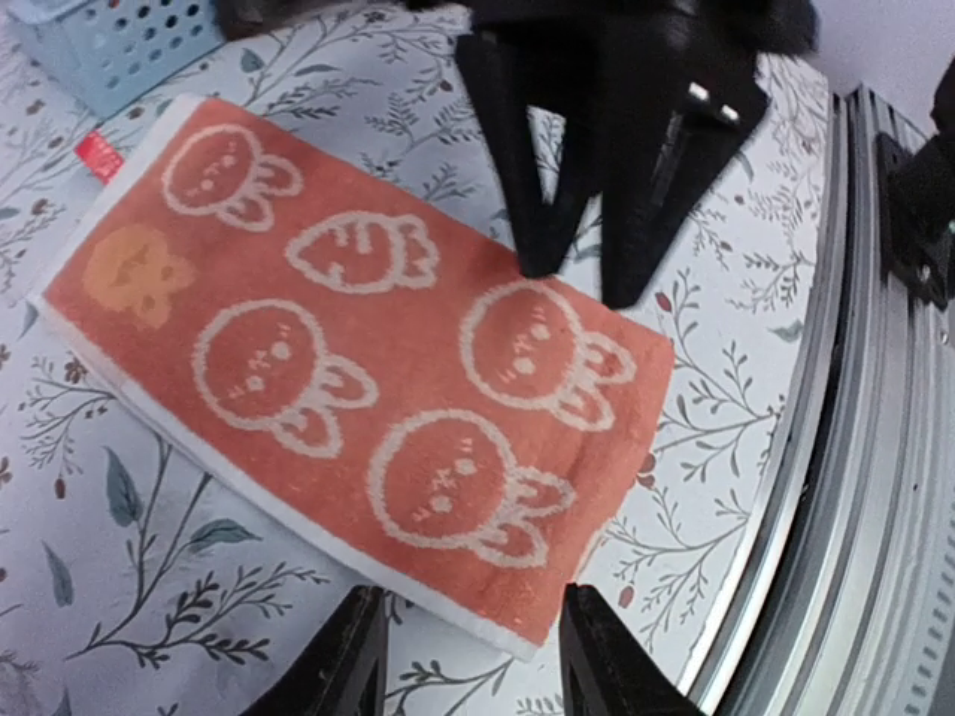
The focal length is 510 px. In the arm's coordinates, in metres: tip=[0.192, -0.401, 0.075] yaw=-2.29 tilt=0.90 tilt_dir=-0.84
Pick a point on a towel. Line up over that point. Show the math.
Towel: at (442, 416)
Where the gripper would land: (449, 597)
Offset right in the picture ≈ -0.002 m
Offset up in the picture ≈ 0.060 m
Picture right, in the arm's axes = (cos(yaw), sin(yaw)) = (cos(-2.29), sin(-2.29)) = (-0.659, -0.752)
Picture up, in the arm's axes = (-sin(yaw), cos(yaw)) = (0.752, -0.659)
Move = offset right × picture right + offset up × picture up = -0.002 × (-0.659, -0.752) + 0.060 × (0.752, -0.659) = (0.046, -0.038) m
Goal = tip + move = (0.192, -0.401) + (0.046, -0.038) = (0.238, -0.439) m
Length of the move = √(0.046² + (-0.038)²) = 0.060 m
Already lined up (within 0.02 m)? 0.060 ≥ 0.02, so no
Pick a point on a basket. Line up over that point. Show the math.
Basket: at (108, 51)
Where the gripper would land: (449, 597)
Offset right in the picture ≈ -0.192 m
Offset up in the picture ≈ 0.232 m
Picture right, in the arm's axes = (cos(yaw), sin(yaw)) = (cos(-2.29), sin(-2.29)) = (-0.659, -0.752)
Picture up, in the arm's axes = (-sin(yaw), cos(yaw)) = (0.752, -0.659)
Move = offset right × picture right + offset up × picture up = -0.192 × (-0.659, -0.752) + 0.232 × (0.752, -0.659) = (0.301, -0.009) m
Goal = tip + move = (0.192, -0.401) + (0.301, -0.009) = (0.493, -0.410) m
Length of the move = √(0.301² + (-0.009)²) = 0.301 m
Already lined up (within 0.02 m)? 0.301 ≥ 0.02, so no
